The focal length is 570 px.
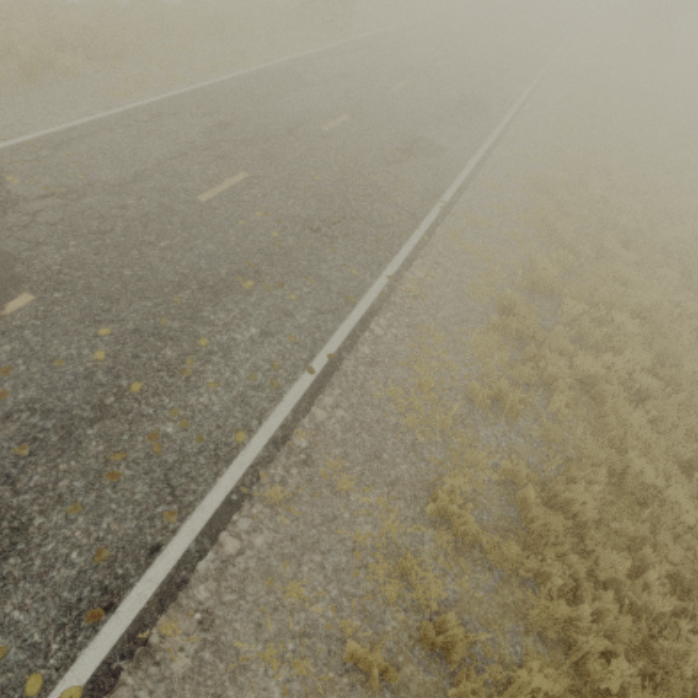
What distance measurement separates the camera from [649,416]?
29.6 feet

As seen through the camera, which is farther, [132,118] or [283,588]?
[132,118]

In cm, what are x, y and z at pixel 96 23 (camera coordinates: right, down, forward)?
(-728, -942, 1569)

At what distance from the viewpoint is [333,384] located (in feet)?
26.5

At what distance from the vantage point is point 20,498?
230 inches

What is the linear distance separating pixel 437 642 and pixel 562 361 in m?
4.89

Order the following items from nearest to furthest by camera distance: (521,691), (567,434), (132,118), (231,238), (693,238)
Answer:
(521,691) → (567,434) → (231,238) → (132,118) → (693,238)

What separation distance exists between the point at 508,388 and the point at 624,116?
19.7 metres

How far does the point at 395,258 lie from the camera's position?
34.6 ft

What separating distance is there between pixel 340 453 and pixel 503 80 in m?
20.5

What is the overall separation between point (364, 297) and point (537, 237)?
5.68 m

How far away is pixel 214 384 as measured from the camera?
736cm

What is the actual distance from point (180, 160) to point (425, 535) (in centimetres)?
842

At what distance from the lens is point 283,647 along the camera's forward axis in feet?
18.6

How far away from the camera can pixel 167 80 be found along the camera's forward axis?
1455 centimetres

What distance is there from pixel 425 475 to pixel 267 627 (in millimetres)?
2577

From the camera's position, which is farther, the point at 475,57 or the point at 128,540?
the point at 475,57

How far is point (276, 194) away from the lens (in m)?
11.0

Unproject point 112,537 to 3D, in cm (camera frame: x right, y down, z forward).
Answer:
(-223, 174, 583)

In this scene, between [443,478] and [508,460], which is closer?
[443,478]

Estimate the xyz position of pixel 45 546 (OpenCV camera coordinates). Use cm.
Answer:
(-275, 174, 562)

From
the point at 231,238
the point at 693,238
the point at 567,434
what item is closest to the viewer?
the point at 567,434

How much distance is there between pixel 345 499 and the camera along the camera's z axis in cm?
689
